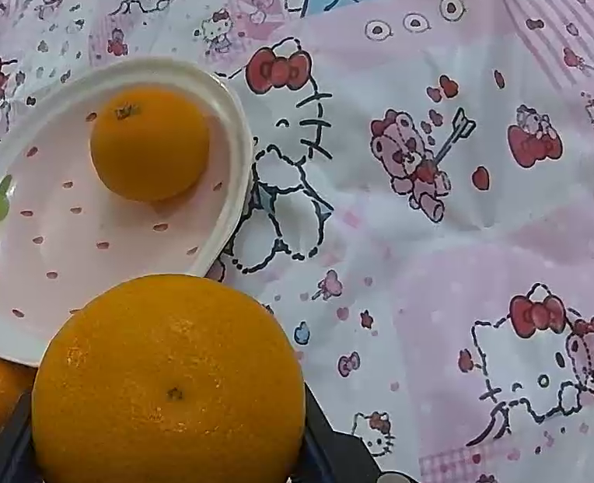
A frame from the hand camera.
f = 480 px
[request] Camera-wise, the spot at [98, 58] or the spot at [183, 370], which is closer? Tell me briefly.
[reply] I'd say the spot at [183, 370].
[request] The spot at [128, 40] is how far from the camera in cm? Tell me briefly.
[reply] Close to 31.1 centimeters.
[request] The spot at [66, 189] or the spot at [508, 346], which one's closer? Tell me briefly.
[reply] The spot at [508, 346] is in front.
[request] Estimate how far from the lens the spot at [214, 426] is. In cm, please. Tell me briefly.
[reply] Roughly 8.3 centimeters from the viewpoint.
